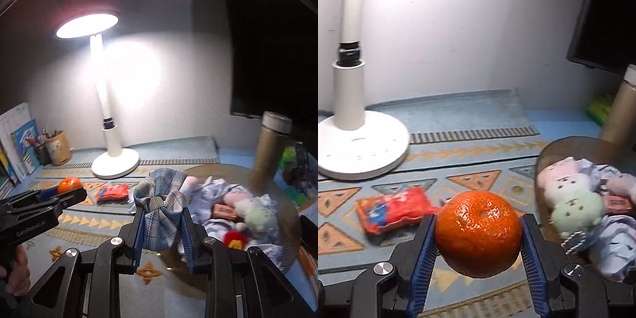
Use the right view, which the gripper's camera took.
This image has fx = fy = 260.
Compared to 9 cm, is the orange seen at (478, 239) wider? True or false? False.
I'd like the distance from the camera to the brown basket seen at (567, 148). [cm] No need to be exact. 35 cm.
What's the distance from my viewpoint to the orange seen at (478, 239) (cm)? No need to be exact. 10 cm.
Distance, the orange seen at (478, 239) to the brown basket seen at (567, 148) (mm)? 286 mm.
